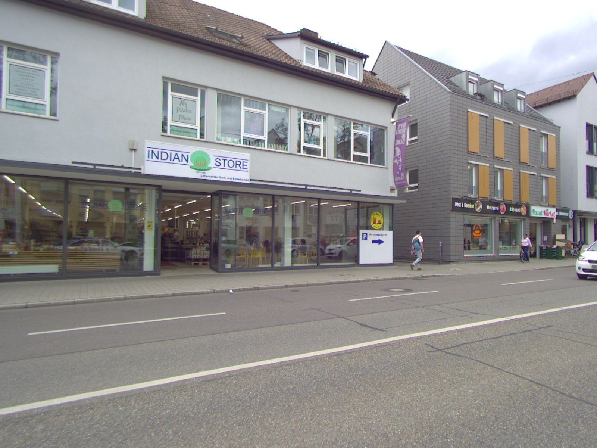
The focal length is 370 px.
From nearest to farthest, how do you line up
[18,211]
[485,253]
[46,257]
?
[46,257]
[18,211]
[485,253]

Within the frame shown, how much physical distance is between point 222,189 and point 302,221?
6.65m

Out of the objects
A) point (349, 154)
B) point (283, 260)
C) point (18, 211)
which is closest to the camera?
point (283, 260)

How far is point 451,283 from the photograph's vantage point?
11015mm

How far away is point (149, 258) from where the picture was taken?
12780 mm

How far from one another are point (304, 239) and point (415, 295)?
39.6ft

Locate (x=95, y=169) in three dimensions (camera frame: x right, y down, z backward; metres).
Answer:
(-5.79, -1.49, -10.58)

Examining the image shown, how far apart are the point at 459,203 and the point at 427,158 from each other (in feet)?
10.1

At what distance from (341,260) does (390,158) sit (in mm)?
5394

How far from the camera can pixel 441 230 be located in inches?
791

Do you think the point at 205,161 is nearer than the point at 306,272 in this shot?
Yes

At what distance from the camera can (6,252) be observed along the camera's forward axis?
434 inches

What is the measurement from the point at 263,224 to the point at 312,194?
848 cm

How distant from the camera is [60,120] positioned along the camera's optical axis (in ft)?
36.6

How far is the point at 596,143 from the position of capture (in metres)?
29.1

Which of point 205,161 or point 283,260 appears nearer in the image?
point 205,161

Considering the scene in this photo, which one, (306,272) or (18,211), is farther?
(18,211)

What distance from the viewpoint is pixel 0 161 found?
9.53 m

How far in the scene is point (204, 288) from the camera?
386 inches

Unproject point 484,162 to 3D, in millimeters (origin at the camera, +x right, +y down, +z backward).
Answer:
(10932, -3431, -21406)

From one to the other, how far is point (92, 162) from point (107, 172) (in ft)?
1.80

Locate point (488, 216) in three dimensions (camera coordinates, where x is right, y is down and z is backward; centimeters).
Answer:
(1146, -44, -2194)

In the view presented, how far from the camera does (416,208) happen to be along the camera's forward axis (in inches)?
851
